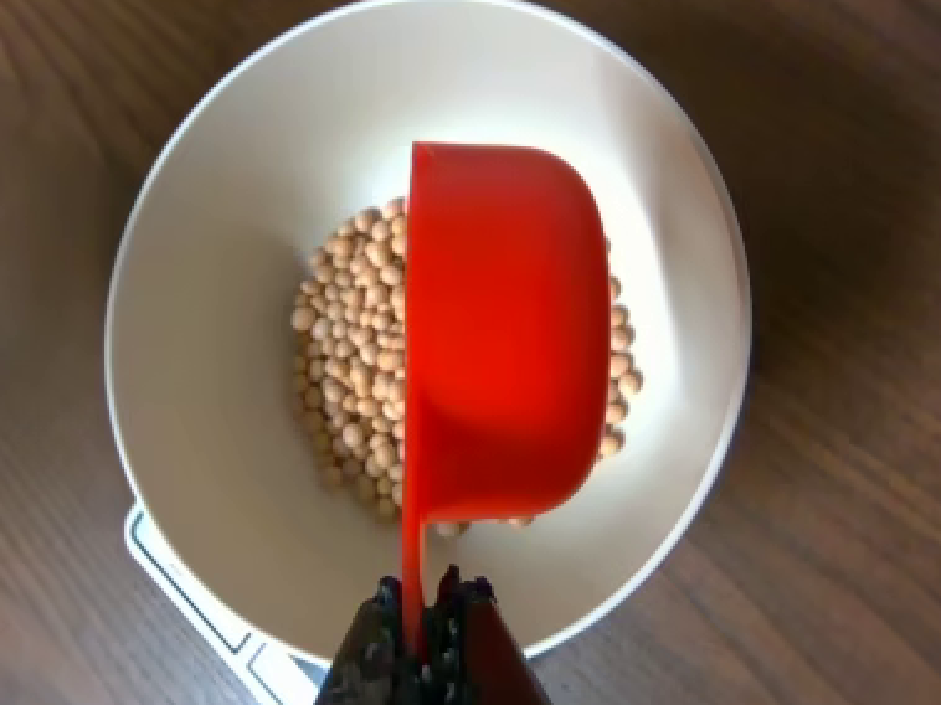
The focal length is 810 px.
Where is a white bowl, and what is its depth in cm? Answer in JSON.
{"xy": [420, 65], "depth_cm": 21.7}
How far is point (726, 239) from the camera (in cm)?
16.7
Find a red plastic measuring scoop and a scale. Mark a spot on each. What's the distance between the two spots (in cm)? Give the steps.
Red plastic measuring scoop: pixel (507, 276), depth ≈ 9.5 cm
Scale: pixel (281, 676), depth ≈ 29.5 cm
Difference in the image plane ≈ 13.6 cm
Depth difference = 29.5 - 9.5 = 20.0 cm
Distance = sqrt(difference in the image plane^2 + depth difference^2) = sqrt(13.6^2 + 20.0^2) = 24.2 cm
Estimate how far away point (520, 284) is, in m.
0.10
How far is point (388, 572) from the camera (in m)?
0.24
